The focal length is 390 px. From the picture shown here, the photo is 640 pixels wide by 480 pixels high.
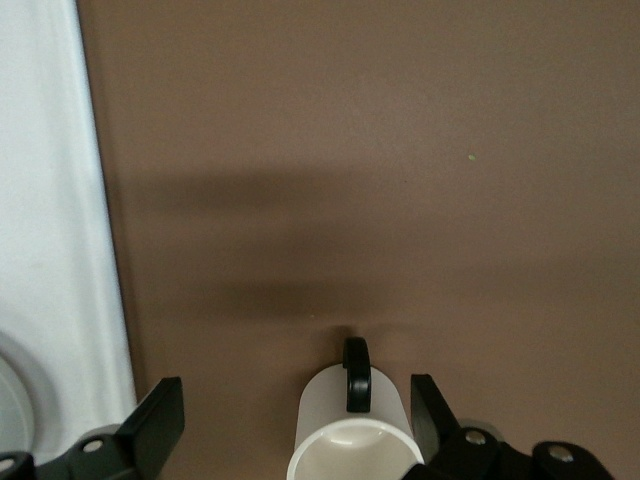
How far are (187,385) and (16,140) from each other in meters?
0.239

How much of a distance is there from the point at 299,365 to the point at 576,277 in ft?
0.788

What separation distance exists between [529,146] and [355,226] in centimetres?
14.5

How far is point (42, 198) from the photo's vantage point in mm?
304

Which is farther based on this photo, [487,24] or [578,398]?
[578,398]

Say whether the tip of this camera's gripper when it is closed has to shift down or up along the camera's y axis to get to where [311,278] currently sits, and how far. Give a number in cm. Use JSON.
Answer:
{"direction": "up", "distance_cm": 3.0}

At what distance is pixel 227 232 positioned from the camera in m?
0.309

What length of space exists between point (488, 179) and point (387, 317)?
0.136 m

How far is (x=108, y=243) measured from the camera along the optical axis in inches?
12.23

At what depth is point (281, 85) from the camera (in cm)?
28.5

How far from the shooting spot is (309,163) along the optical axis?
11.66 inches

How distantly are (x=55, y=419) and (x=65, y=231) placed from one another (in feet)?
0.577

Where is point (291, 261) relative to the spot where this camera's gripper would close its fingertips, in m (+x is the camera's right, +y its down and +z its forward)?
(-0.014, -0.044, 0.149)

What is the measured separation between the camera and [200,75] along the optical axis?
28.4 cm

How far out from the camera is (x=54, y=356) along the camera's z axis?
0.332m

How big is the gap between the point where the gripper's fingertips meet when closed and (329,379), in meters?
0.157

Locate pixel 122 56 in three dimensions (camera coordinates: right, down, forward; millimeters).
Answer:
(-147, -136, 282)

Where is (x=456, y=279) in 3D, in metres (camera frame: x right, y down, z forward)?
(0.109, 0.031, 0.314)

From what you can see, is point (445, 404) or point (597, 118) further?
point (597, 118)

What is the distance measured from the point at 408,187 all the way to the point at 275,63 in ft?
0.443

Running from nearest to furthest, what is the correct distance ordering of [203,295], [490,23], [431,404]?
[431,404] → [490,23] → [203,295]

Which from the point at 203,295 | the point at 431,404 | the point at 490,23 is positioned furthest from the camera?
the point at 203,295

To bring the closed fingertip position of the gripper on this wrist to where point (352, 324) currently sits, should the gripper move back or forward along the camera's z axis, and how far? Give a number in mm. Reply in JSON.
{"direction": "forward", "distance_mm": 160}

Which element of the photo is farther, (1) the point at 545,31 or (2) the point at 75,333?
(2) the point at 75,333

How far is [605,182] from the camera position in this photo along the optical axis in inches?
11.64

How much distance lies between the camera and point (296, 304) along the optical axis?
32.1 centimetres

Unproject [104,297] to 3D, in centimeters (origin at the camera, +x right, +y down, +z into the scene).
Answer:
(-18.2, 4.7, 32.0)
